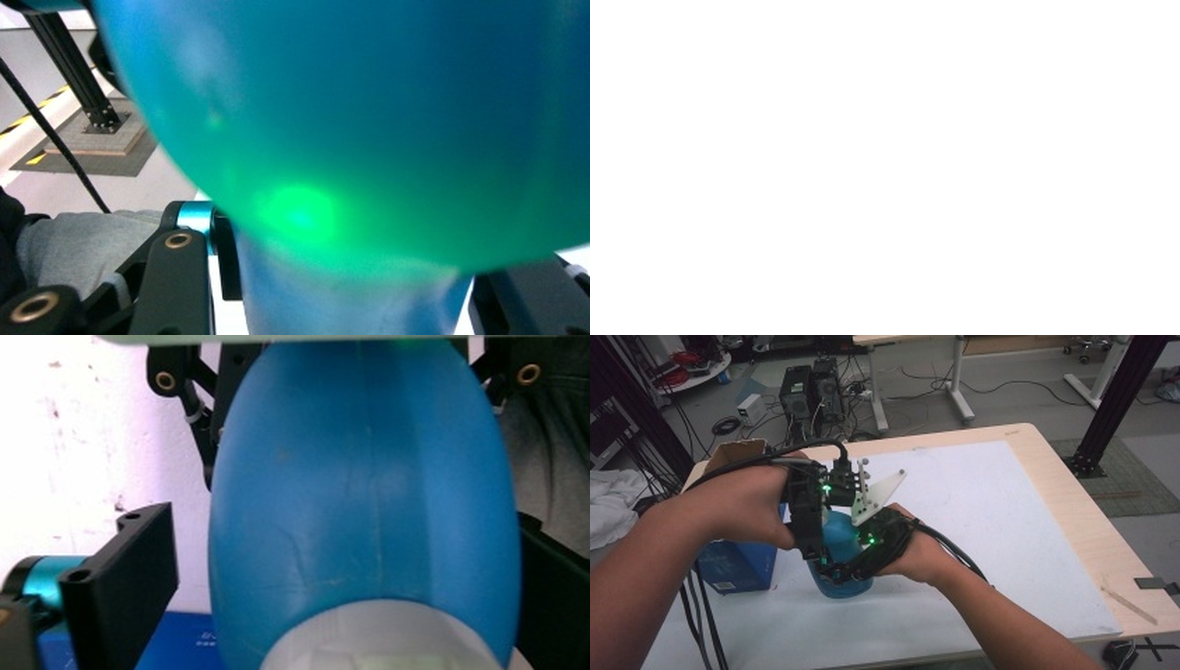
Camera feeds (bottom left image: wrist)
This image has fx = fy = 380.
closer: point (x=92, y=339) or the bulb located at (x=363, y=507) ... The bulb located at (x=363, y=507).
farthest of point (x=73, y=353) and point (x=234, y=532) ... Point (x=73, y=353).
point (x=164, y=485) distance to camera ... 11 in.
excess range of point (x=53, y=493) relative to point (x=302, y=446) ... 8 in.
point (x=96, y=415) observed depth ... 10 in.
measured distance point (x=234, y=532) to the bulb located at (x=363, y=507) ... 1 in.
